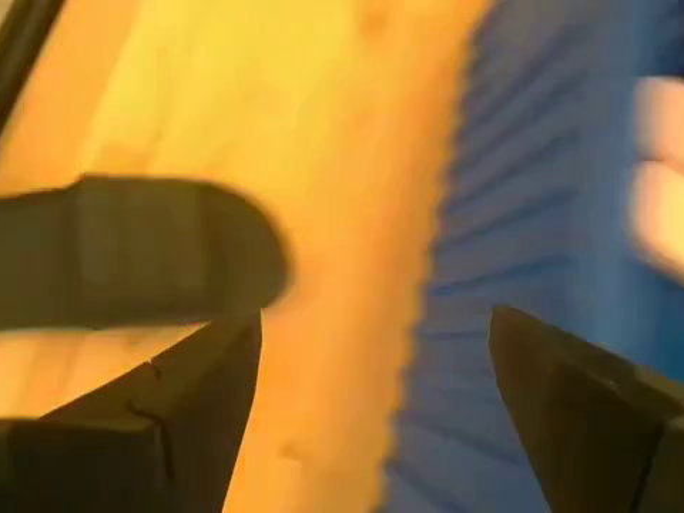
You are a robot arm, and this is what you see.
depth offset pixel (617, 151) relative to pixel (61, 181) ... -14cm
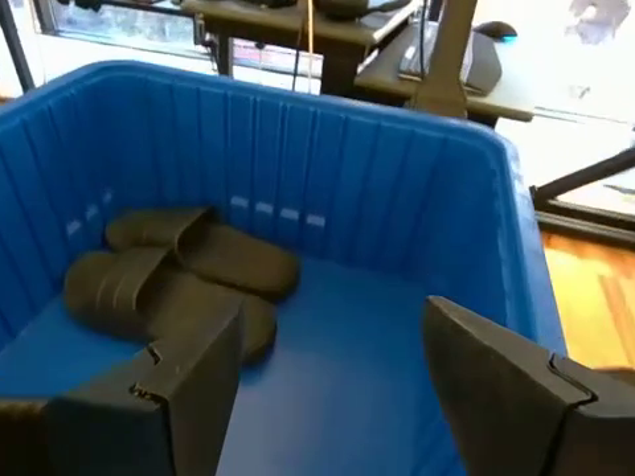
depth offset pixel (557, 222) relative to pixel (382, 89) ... -12cm
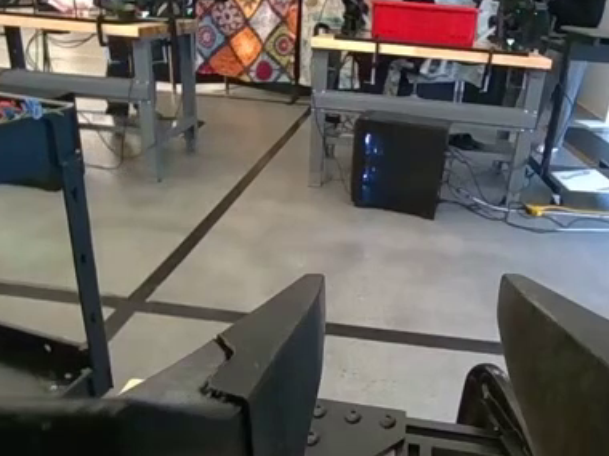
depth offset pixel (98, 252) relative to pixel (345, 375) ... 68cm
